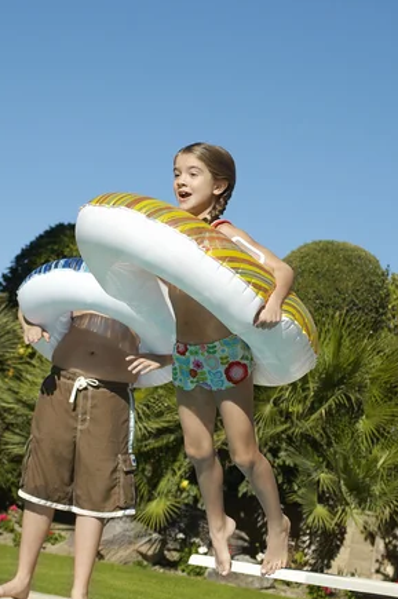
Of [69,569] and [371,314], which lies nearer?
[69,569]

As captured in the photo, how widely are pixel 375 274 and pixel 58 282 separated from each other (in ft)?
30.2

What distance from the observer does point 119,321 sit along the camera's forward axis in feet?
20.7

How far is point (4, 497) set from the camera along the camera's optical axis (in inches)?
619

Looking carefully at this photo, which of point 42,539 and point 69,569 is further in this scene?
point 69,569

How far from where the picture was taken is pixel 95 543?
632 cm

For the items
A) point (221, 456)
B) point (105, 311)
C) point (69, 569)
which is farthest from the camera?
point (221, 456)

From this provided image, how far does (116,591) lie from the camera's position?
9.99 meters

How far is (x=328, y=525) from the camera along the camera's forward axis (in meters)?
12.5

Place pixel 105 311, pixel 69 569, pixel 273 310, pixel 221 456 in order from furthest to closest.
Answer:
pixel 221 456, pixel 69 569, pixel 105 311, pixel 273 310

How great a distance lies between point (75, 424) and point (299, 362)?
1.74 m

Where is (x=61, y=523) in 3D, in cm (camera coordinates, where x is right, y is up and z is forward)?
(-186, -303, 1473)

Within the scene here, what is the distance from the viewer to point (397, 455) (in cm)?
1251

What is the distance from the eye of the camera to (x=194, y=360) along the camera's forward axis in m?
5.18

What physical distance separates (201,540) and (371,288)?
4014mm

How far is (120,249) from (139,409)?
8.84m

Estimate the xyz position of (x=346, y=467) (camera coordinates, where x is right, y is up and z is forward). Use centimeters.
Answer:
(169, -192, 1244)

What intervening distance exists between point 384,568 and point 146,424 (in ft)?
11.7

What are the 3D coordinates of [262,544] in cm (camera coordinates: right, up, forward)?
(84, -326, 1445)

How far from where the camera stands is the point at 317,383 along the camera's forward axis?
43.0 ft

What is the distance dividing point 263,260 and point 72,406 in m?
1.83

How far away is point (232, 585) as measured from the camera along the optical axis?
12779 mm

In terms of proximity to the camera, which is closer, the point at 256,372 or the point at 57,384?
the point at 256,372
